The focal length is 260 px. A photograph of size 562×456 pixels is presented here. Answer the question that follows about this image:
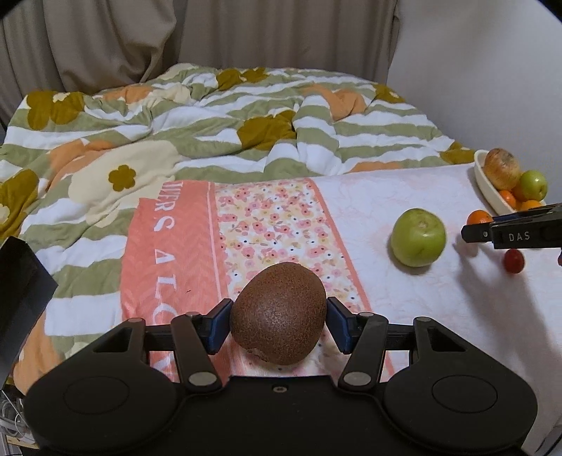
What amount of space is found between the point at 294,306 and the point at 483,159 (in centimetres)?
43.9

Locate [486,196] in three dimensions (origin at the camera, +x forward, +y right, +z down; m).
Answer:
(0.294, 0.306, -0.070)

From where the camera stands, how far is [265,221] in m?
0.24

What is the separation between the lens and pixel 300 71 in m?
1.02

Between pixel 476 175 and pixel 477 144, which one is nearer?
pixel 476 175

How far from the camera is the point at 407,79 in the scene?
1.01 meters

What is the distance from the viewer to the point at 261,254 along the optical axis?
0.728ft

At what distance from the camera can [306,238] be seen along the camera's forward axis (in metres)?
0.23

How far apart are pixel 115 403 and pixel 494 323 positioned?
0.988 feet

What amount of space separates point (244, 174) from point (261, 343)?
1.555 feet

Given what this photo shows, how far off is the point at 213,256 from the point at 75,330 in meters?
0.35

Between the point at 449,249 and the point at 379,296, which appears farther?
the point at 449,249

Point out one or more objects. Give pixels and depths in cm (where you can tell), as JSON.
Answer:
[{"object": "kiwi", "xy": [278, 312], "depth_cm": 12.4}, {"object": "small red fruit", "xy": [514, 260]}]

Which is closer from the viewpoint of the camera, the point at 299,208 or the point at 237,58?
the point at 299,208

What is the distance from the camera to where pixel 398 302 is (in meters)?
0.20

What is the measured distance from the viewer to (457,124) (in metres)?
0.84

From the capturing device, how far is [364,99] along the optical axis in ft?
2.75

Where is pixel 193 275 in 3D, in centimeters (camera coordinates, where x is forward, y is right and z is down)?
(19.9, -6.9, 2.5)
